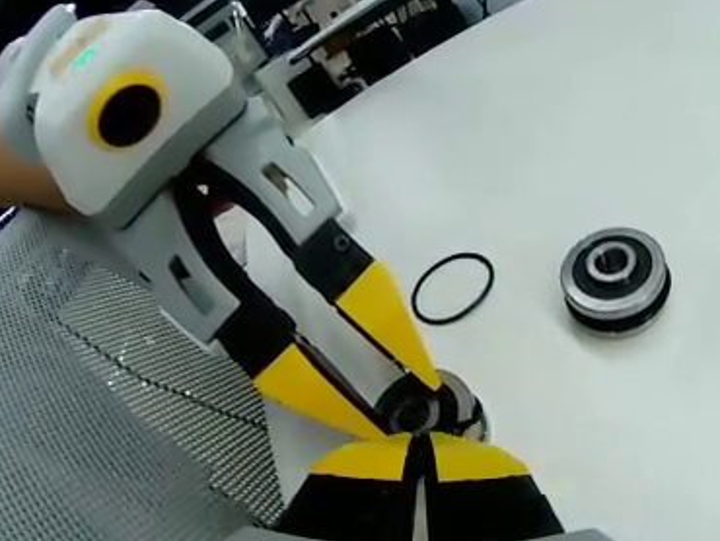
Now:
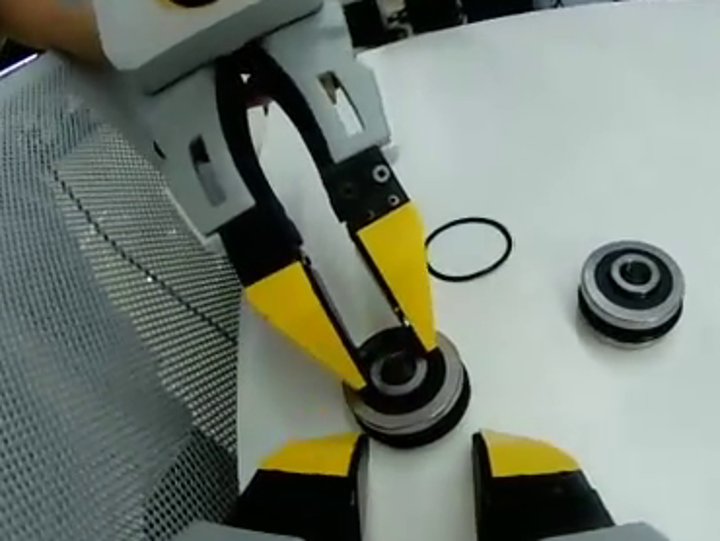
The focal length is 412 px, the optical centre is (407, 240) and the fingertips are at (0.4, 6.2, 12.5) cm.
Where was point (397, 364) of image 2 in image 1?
[412, 411]
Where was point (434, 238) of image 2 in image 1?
[421, 286]
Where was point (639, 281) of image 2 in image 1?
[617, 268]
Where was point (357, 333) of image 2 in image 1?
[370, 393]
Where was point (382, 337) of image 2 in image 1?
[393, 390]
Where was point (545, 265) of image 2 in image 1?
[529, 280]
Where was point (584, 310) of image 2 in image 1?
[573, 312]
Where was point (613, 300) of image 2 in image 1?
[597, 295]
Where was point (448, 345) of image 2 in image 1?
[455, 380]
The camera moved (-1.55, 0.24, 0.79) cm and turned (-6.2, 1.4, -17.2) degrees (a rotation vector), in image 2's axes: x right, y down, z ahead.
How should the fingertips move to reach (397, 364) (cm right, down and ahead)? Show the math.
Match in image 1: (412, 411)
Lens distortion: too large to triangulate
Estimated depth ≈ 13.1 cm
Right of the camera ≈ -0.3 cm
Down from the camera ≈ 4.1 cm
Offset = (right, down, depth) − fingertips = (-0.3, 4.1, 13.1) − (0.4, 6.2, 12.5) = (-0.7, -2.1, 0.6) cm
Between the fingers? no
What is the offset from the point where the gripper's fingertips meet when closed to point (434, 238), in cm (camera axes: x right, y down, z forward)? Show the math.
Match in image 1: (421, 286)
Lens distortion: small
Corrected for the turn = (421, 286) rotated by (6.2, -1.4, 17.2) degrees = (403, 242)
Parallax in x = 403 − 434 = -31 px
Pixels from centre = 403 − 407 = -4 px
Depth = (focal length × move right − pixels from centre × move ahead) ÷ parallax = (412 × (-1.55) − (-4) × 0.79) ÷ (-31) = (-638.6 − (-3.16)) ÷ (-31) = -635.44 ÷ (-31) = 20.5 cm
Right of the camera = (x − centre x) × depth ÷ focal length = (434 − 407) × 20.5 ÷ 412 = 1.3 cm
Down from the camera = (y − centre y) × depth ÷ focal length = (238 − 240) × 20.5 ÷ 412 = -0.1 cm
Offset = (right, down, depth) − fingertips = (1.3, -0.1, 20.5) − (0.4, 6.2, 12.5) = (0.9, -6.3, 8.0) cm
Between the fingers? no
